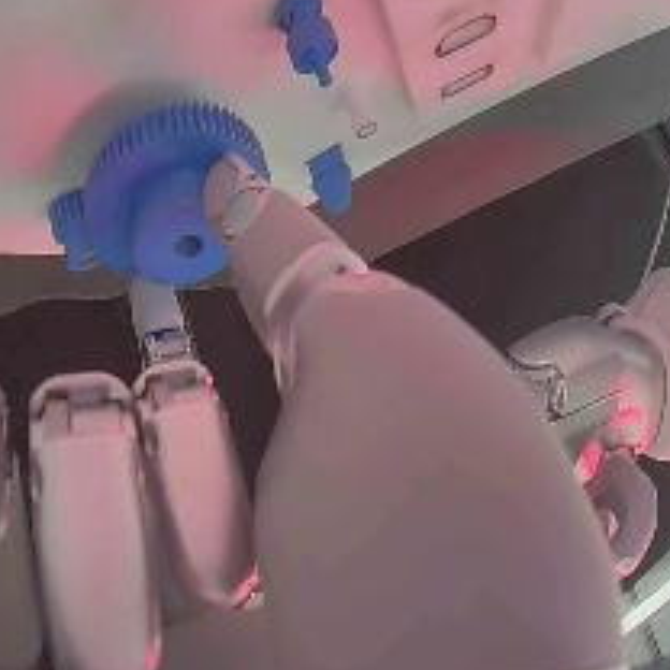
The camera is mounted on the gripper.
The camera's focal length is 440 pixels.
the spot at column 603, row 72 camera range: 0.247 metres.
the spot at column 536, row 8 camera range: 0.144 metres.
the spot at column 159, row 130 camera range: 0.114 metres.
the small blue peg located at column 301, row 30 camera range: 0.107 metres.
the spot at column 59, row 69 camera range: 0.087 metres.
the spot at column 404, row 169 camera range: 0.301 metres.
